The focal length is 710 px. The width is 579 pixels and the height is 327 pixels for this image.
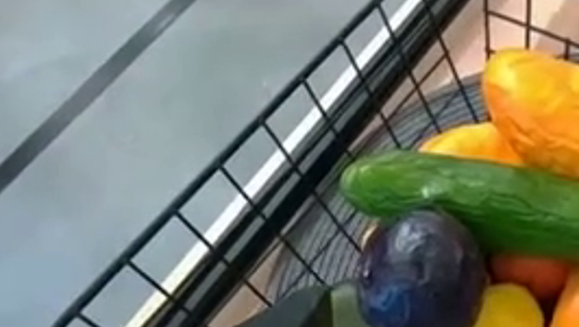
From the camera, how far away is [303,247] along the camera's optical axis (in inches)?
17.31

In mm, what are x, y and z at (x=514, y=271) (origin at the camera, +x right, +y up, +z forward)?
(113, -54, 340)

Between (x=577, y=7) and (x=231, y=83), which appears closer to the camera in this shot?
(x=577, y=7)

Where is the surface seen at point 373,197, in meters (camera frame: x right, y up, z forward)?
(0.043, -0.017, 0.354)

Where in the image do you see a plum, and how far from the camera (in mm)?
(419,275), 297 mm

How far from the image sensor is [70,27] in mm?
2169

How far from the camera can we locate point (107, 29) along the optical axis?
2.11 m

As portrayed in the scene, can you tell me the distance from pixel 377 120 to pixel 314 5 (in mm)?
1471

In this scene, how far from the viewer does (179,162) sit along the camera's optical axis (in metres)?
1.74

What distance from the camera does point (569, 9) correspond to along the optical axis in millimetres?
476

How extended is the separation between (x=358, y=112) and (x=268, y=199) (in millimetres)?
83

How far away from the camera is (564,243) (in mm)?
304

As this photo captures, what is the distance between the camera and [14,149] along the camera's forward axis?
6.417 ft

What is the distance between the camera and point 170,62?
1.95m

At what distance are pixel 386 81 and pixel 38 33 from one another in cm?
190.0

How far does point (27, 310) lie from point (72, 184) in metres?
0.32

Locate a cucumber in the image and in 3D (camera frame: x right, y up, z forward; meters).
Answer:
[503, 210], at (0.099, -0.021, 0.316)

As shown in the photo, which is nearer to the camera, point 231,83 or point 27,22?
point 231,83

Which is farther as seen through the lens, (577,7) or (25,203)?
(25,203)
